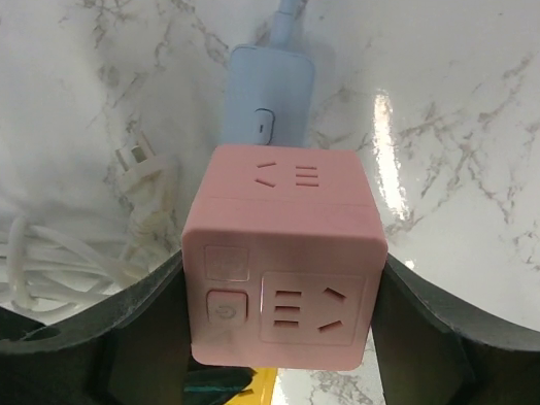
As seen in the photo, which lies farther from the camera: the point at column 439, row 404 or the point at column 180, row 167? point at column 180, row 167
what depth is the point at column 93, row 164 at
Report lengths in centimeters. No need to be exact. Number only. 25
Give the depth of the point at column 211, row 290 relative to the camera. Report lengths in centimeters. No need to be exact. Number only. 12
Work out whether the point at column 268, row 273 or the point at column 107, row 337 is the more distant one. point at column 268, row 273
